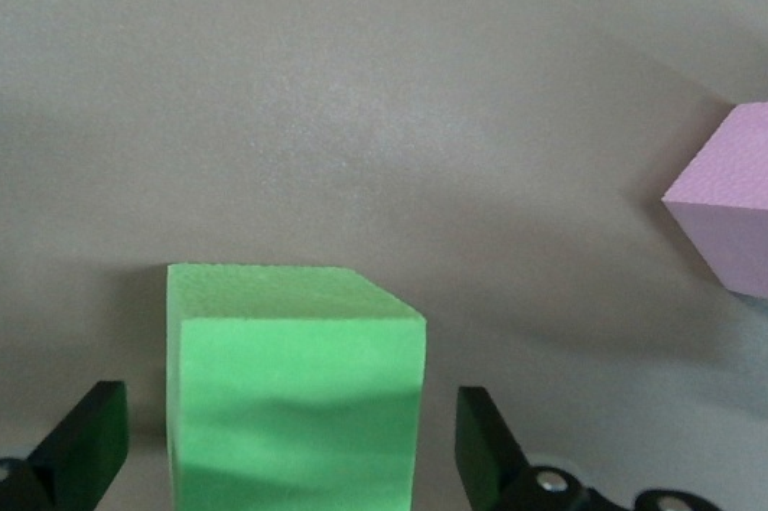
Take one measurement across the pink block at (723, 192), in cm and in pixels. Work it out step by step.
Actual span ≈ 7.3 cm
Endpoints: (723, 121), (723, 285)
Span in the image = 285 - 121 = 164 px
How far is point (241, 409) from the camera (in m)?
0.117
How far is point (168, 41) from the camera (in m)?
0.169
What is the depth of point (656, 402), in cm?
24.9
